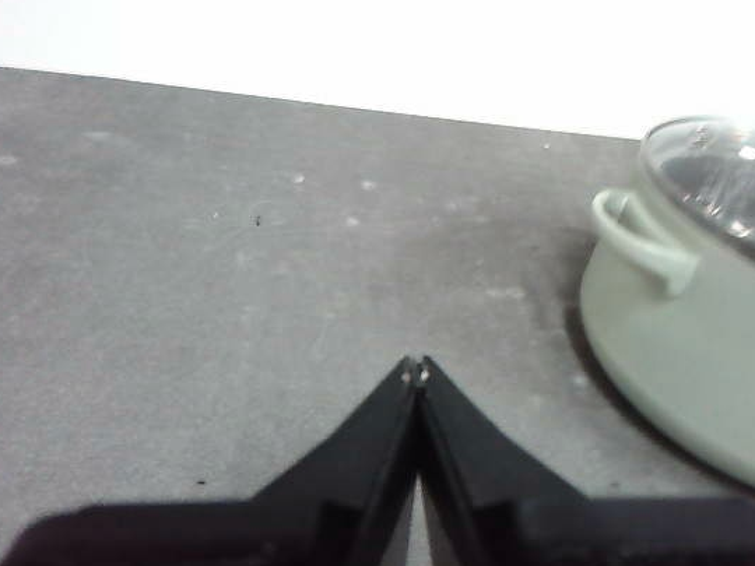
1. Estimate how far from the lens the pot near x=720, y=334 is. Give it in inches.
From the lens, the pot near x=720, y=334 is about 12.6 inches away.
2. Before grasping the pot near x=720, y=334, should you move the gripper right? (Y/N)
Y
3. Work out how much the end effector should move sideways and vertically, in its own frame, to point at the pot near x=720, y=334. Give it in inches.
In the end effector's frame, pointing the fingers straight at the pot near x=720, y=334 calls for a shift of 6.0 inches right and 3.1 inches down.
